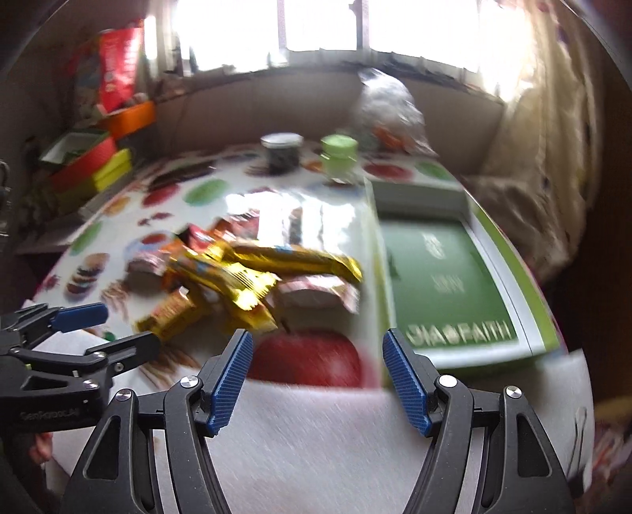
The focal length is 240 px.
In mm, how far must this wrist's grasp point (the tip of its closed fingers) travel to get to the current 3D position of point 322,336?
52

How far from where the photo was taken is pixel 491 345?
0.507ft

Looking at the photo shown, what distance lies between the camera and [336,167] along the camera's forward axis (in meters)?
0.370

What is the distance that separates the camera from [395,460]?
10.4 cm

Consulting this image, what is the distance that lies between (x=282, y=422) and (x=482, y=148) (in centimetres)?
83.1

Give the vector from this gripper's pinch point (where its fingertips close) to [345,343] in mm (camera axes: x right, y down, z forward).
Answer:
(22, 18, 44)

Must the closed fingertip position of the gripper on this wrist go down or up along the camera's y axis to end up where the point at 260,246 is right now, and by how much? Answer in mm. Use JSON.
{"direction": "up", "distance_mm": 55}

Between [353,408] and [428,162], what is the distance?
0.513 metres

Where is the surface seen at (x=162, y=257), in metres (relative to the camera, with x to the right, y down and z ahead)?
(-0.166, -0.012, 0.227)

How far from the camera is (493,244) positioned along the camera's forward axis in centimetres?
21.8

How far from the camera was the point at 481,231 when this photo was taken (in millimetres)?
245

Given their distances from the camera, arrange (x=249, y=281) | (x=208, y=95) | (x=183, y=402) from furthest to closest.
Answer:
(x=208, y=95) → (x=249, y=281) → (x=183, y=402)

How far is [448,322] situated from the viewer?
17.7cm

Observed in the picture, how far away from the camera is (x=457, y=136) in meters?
0.554

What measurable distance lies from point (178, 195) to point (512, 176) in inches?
33.71

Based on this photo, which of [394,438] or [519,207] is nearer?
[394,438]

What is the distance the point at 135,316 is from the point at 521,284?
37.6 centimetres

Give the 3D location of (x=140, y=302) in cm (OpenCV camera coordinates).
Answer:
(-18.1, 3.4, 20.4)

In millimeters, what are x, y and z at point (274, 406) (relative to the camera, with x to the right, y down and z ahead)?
(-25, 87, 134)

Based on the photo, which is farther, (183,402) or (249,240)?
(249,240)

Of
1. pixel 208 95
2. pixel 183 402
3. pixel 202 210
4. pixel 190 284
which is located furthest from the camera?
pixel 208 95

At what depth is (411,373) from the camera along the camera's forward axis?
0.261ft

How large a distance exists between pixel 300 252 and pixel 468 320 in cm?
15.8

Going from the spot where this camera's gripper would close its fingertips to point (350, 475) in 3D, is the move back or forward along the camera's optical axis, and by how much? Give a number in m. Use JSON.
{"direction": "back", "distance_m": 0.029}

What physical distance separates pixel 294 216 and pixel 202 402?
0.258 metres

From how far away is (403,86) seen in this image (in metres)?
0.388

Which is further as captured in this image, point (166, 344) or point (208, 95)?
point (208, 95)
